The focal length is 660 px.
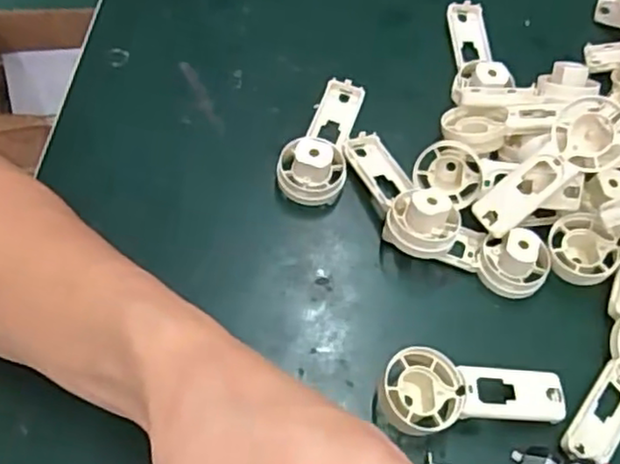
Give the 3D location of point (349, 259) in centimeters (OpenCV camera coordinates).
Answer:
(2.3, 1.6, 37.6)

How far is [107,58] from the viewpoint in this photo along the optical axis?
43.8 centimetres

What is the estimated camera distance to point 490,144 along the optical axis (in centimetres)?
39.3

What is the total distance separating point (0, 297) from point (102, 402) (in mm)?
59

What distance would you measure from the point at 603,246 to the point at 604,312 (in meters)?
0.037

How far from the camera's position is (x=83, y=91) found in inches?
16.71

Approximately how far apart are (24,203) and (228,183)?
13.3 centimetres

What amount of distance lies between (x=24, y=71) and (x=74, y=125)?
84.8 cm

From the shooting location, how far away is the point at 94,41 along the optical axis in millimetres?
443

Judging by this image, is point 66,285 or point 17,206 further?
point 17,206

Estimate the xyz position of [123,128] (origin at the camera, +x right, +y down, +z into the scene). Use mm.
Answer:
(-114, -64, 413)

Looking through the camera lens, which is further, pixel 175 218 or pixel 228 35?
pixel 228 35

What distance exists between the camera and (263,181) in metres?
0.400

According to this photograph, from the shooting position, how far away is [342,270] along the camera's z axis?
0.372 metres

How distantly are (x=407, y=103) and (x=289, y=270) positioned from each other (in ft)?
0.489

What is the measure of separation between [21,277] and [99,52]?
0.221 metres

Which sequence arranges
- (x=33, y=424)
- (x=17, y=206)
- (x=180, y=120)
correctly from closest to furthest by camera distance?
1. (x=17, y=206)
2. (x=33, y=424)
3. (x=180, y=120)

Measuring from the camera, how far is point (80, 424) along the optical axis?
0.320 metres

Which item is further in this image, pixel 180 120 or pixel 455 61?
pixel 455 61

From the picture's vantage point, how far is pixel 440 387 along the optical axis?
32.5 centimetres

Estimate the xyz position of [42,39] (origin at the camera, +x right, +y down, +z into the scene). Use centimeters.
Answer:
(-44.4, -32.0, 112.2)

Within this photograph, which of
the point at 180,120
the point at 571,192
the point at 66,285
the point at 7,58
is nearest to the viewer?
the point at 66,285

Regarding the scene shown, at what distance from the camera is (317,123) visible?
0.424m
